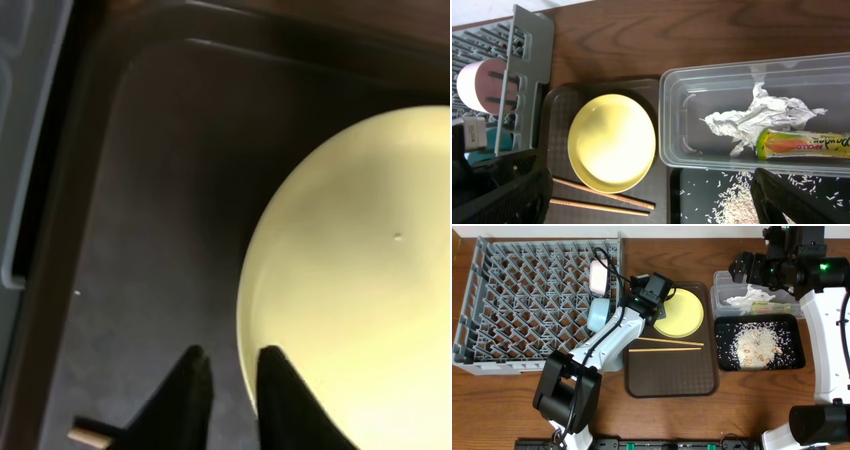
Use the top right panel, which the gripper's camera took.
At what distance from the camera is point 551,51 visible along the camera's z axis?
1.595ft

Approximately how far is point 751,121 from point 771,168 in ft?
0.25

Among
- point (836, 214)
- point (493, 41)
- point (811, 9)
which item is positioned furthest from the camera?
point (493, 41)

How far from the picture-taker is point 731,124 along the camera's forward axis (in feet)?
1.05

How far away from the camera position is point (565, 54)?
0.47 meters

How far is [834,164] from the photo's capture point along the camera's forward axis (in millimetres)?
264

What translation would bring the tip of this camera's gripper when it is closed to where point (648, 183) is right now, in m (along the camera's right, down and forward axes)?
(-0.002, 0.098, 0.273)

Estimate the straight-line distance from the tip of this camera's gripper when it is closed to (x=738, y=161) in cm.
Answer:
23.9

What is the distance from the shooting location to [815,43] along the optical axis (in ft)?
1.05

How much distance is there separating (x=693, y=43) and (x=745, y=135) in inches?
7.61

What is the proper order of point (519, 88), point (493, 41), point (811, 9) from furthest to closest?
1. point (493, 41)
2. point (519, 88)
3. point (811, 9)

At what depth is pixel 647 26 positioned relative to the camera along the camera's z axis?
16.47 inches

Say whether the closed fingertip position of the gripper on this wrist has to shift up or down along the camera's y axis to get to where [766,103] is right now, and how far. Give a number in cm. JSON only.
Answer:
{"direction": "up", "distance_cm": 4.7}

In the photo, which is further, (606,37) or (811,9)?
(606,37)

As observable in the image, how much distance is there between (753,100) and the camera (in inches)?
12.33

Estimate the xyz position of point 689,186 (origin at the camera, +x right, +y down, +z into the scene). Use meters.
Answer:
(0.069, 0.129, 0.346)

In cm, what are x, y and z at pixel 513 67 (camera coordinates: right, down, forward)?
(-27.0, -8.5, 39.7)

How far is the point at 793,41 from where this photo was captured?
1.086 feet

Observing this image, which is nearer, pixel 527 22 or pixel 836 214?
pixel 836 214

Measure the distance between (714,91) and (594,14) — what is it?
0.33m

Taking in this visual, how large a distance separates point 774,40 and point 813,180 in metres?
0.23

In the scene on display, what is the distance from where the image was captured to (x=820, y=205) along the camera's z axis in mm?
61

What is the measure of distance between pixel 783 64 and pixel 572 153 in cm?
39.9

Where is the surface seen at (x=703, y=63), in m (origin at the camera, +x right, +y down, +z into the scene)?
(0.101, -0.088, 0.371)

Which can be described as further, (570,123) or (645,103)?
(570,123)

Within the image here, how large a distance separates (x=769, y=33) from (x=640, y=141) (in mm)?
295

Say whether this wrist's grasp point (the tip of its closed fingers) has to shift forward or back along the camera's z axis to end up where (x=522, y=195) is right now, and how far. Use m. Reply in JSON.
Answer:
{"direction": "back", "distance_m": 0.020}
